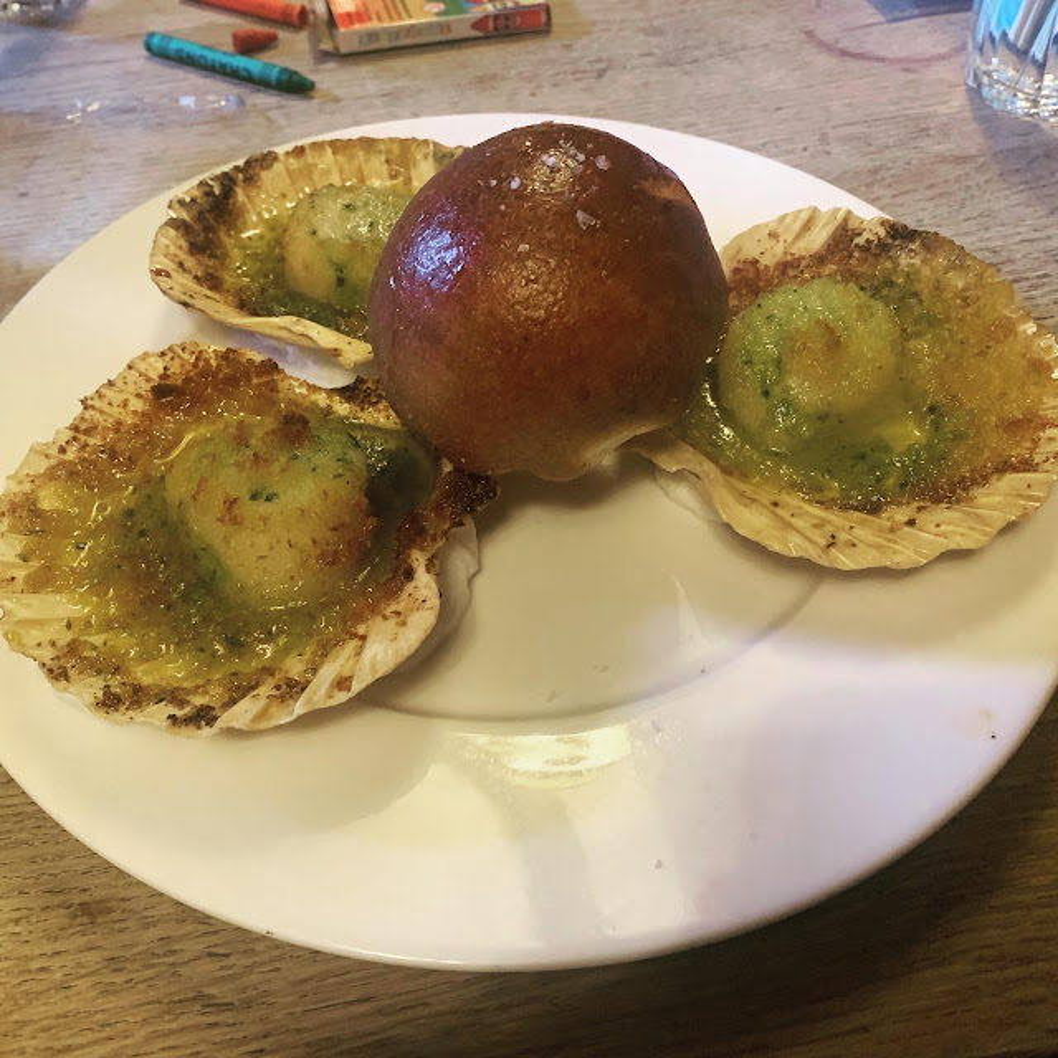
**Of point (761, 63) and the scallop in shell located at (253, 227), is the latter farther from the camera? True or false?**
false

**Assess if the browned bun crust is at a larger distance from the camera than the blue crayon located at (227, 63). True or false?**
false

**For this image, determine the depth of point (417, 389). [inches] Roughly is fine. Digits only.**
14

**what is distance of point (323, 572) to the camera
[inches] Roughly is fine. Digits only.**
14

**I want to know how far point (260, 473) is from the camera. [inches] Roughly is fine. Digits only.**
14

